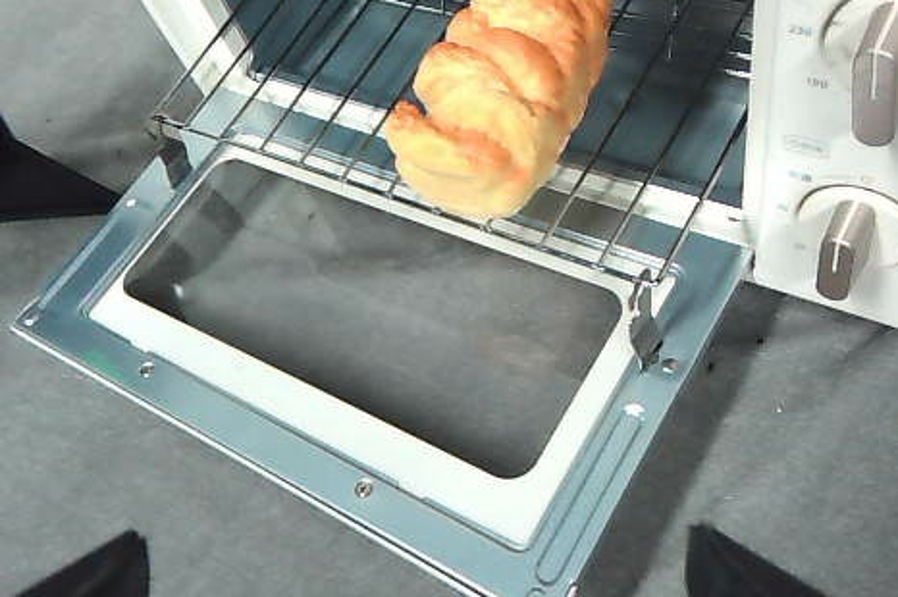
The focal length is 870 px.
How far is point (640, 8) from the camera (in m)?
0.41
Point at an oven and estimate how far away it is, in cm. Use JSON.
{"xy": [453, 380], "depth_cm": 38.7}
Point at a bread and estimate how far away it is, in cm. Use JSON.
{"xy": [505, 85], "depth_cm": 29.5}
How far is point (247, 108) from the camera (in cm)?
46.3
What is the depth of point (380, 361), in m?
0.40
